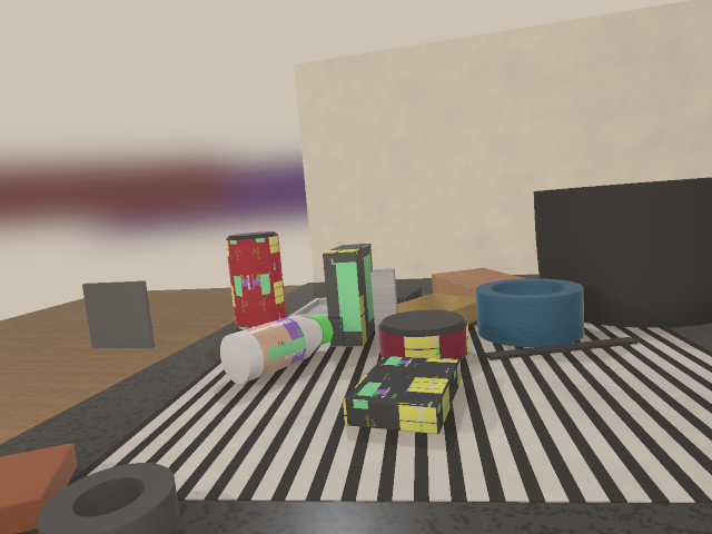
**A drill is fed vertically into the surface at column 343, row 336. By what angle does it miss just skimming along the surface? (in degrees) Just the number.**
0

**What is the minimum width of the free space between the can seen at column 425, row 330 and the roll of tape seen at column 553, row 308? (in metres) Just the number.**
0.031

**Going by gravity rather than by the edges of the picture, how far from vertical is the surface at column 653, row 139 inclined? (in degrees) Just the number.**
0

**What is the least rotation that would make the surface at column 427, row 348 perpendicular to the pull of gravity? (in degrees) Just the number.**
90

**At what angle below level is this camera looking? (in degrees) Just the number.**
8

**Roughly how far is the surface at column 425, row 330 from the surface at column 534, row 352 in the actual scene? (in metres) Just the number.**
0.105

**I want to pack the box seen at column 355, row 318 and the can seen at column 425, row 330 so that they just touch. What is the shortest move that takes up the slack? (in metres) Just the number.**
0.029

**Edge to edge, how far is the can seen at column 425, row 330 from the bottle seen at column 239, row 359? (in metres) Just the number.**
0.051

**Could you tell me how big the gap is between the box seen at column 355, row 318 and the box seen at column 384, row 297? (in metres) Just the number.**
0.010

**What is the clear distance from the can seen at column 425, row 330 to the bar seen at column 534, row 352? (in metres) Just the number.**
0.014

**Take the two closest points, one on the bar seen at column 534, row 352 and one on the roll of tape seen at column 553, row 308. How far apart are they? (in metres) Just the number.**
0.005

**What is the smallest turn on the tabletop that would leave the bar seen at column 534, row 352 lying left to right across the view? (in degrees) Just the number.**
5

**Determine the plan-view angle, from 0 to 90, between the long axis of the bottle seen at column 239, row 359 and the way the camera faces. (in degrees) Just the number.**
42

